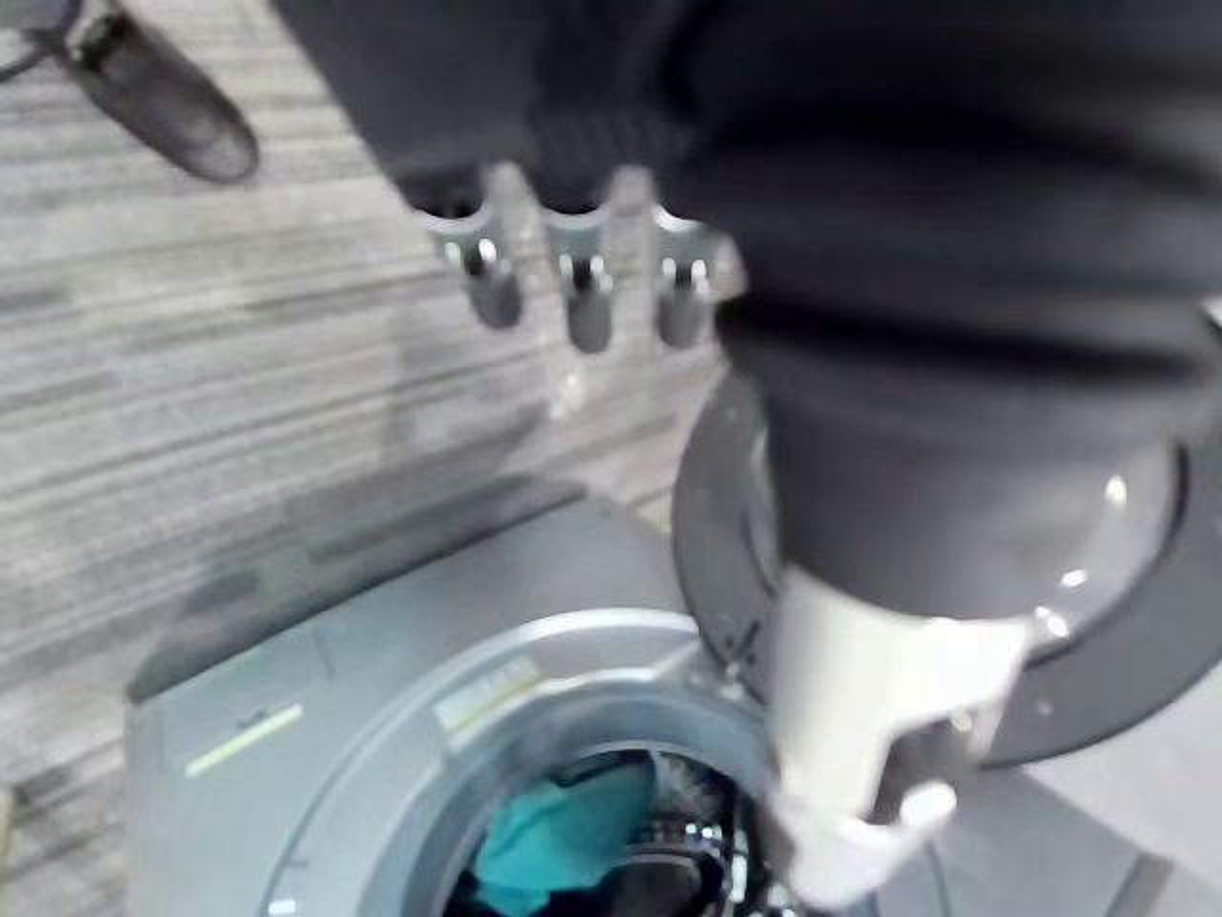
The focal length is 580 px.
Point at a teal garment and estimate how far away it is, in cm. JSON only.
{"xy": [554, 839], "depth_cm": 48.2}
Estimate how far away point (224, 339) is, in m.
0.508
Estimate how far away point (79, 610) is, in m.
0.512
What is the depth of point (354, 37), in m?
0.065
